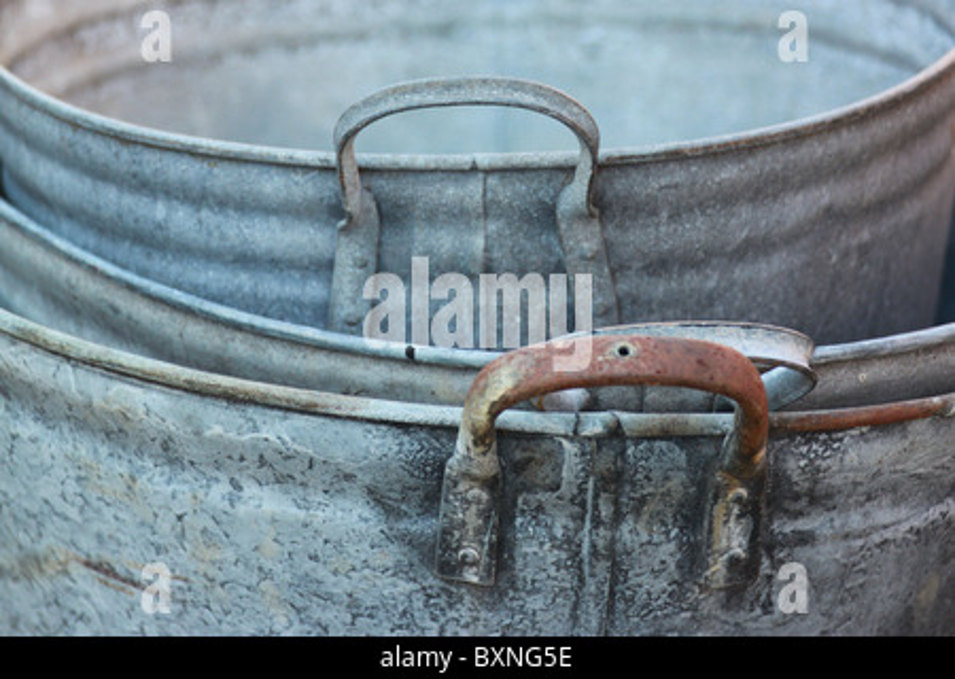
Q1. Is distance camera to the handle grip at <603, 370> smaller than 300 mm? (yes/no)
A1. no

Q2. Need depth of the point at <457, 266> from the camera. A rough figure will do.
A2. That's 922 mm.

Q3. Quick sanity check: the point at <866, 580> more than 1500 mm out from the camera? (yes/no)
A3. no

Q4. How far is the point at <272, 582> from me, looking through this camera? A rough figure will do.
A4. It's 822 mm away.

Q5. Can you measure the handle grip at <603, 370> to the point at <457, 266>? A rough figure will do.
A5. Somewhere around 216 mm.

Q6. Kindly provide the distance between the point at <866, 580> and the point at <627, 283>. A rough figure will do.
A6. It comes to 202 mm.

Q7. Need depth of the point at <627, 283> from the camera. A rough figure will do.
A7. Somewhere near 937 mm.

